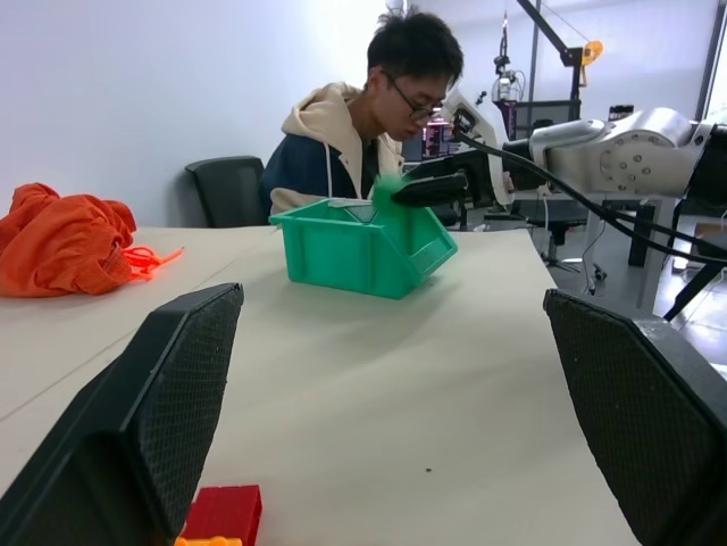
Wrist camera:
camera-to-pixel (34, 250) distance ... 54.0 cm
pixel (310, 118) or pixel (360, 280) farther away ... Pixel (310, 118)
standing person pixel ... Not in view
the person z-depth ... 90.9 cm
